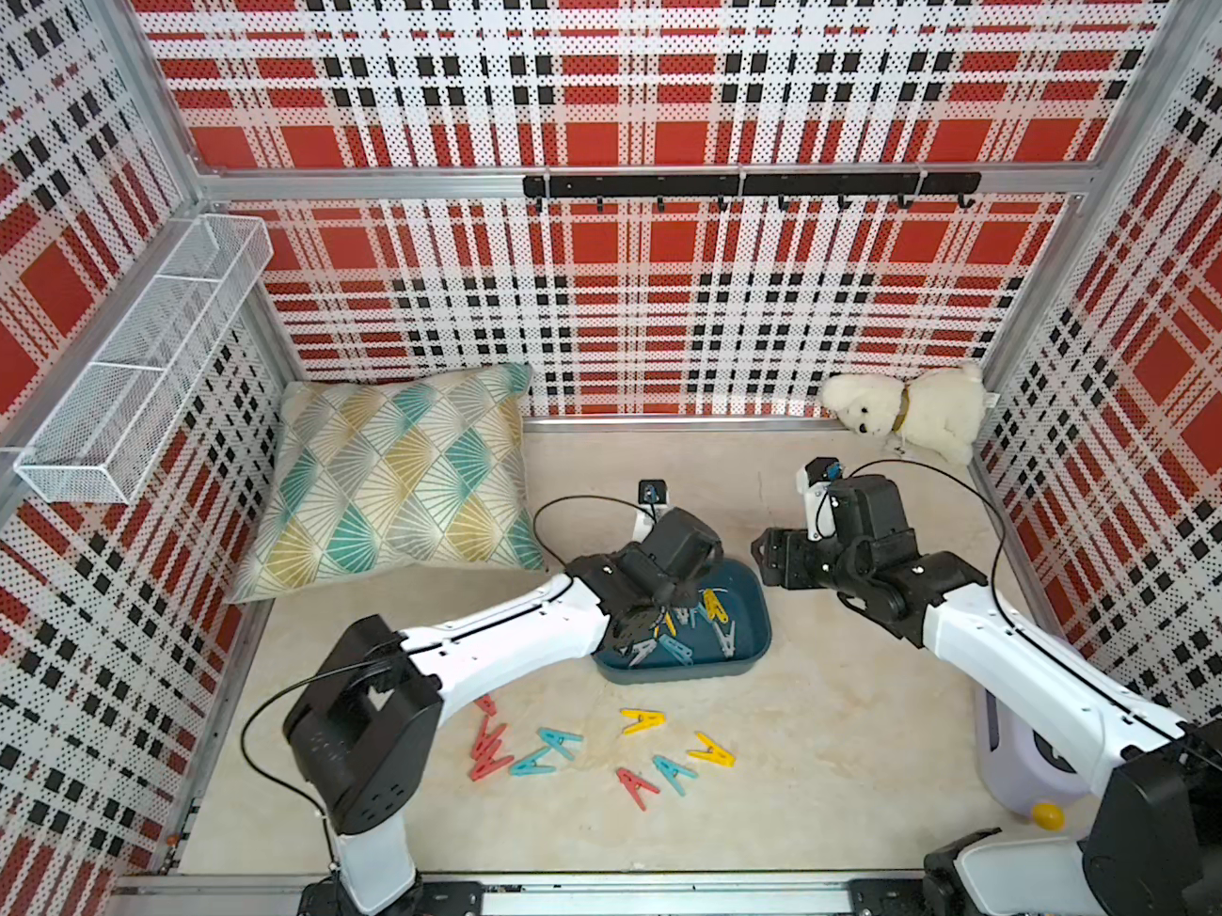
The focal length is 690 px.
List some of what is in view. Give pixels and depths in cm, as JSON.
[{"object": "grey clothespin", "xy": [729, 640], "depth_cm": 95.4}, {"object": "teal clothespin", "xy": [674, 770], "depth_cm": 85.1}, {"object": "teal clothespin", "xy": [559, 739], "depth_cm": 88.0}, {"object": "yellow clothespin", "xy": [711, 750], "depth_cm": 86.9}, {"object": "patterned teal yellow pillow", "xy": [417, 473], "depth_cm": 94.7}, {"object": "yellow clothespin", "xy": [644, 719], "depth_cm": 88.8}]
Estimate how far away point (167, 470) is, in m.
0.879
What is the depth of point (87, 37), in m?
0.753
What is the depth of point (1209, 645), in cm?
77.9
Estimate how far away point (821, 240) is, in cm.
102.0
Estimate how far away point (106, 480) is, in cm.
62.7
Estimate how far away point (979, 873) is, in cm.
62.2
